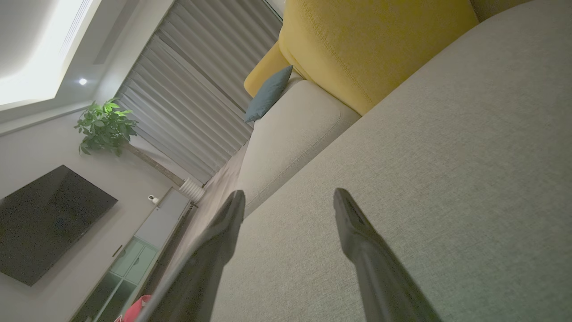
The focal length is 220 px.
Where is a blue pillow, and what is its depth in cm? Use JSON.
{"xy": [267, 96], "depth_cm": 167.8}
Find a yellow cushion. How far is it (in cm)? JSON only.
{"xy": [356, 44], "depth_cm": 46.9}
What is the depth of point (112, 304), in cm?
188.2
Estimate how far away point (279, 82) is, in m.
1.687
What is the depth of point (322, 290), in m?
0.229
